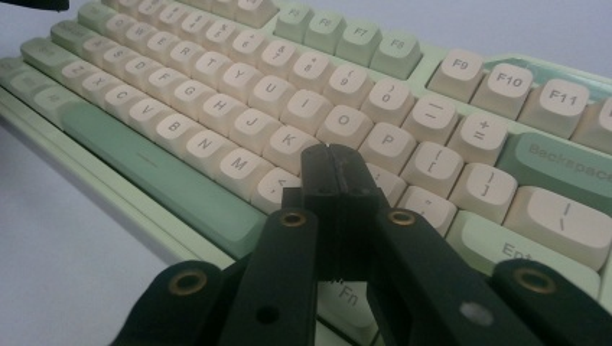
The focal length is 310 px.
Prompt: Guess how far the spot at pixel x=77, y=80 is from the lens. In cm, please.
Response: 16 cm

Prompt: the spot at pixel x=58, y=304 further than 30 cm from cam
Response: no

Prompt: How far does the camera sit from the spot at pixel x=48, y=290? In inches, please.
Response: 5 in

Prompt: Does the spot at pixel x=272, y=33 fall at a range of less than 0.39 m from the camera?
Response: yes

